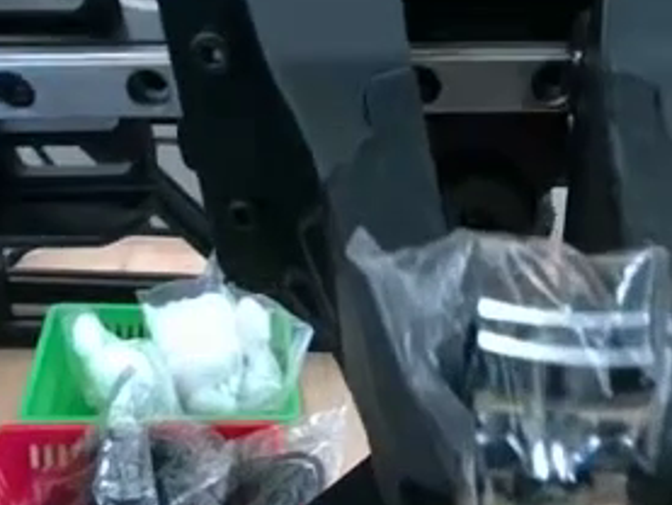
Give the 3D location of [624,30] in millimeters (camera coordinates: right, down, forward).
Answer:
(35, -27, 92)

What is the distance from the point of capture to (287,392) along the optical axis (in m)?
0.486

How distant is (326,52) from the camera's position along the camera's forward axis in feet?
0.313

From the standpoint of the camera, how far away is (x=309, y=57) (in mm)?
96

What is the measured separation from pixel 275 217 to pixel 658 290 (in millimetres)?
66

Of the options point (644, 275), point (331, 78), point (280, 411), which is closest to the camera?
point (644, 275)

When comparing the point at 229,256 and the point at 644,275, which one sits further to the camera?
the point at 229,256

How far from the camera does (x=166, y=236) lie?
71.3cm

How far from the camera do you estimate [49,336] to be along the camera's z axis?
0.502m

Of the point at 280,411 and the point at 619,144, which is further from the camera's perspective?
the point at 280,411

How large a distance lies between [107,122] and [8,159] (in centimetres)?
2.1

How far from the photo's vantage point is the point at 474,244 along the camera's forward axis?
0.071m

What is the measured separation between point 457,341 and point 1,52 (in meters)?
0.094

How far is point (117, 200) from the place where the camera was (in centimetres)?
14.8

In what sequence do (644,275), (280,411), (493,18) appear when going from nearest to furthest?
(644,275), (493,18), (280,411)

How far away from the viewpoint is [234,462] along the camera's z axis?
1.381ft

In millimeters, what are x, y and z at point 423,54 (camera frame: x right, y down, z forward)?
(13, -29, 118)

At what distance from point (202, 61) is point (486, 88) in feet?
0.136

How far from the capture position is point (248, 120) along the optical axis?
11.2cm

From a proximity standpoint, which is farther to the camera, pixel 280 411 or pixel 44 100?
pixel 280 411

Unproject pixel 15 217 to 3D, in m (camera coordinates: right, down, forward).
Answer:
(-0.055, -0.006, 0.148)

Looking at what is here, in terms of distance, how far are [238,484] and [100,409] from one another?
0.112 metres

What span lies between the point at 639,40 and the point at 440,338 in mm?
50
